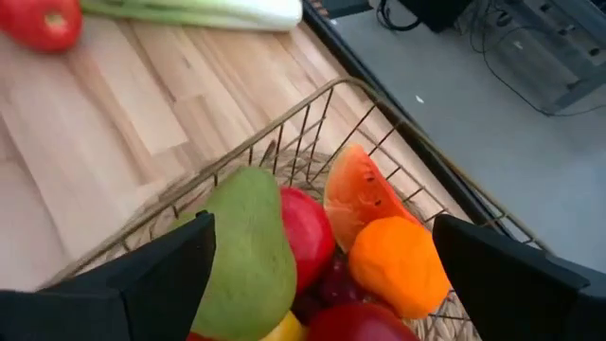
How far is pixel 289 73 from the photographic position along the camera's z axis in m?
0.415

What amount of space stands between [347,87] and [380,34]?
5.854ft

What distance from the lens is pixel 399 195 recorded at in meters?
0.382

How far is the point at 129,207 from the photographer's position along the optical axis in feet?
0.912

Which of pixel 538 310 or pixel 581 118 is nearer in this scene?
pixel 538 310

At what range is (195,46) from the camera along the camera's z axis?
1.270 feet

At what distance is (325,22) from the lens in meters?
0.459

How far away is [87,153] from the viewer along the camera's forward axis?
0.288m

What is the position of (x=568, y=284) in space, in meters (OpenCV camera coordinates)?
(0.053, 0.022, 0.060)

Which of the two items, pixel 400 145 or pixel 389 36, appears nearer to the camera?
pixel 400 145

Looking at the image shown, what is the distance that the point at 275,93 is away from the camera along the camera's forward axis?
39.2 centimetres

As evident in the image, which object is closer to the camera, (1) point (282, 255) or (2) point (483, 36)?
(1) point (282, 255)

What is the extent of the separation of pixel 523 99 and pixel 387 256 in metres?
2.533

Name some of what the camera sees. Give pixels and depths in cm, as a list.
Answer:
- green pear (251,247): 15.3 cm
- orange-red wedge (360,193): 25.9 cm

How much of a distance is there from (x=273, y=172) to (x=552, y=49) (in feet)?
8.968

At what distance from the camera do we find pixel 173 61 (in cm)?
36.7

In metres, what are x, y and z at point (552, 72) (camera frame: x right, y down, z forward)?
(1.855, -0.736, 2.237)

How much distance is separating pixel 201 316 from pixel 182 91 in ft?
0.906
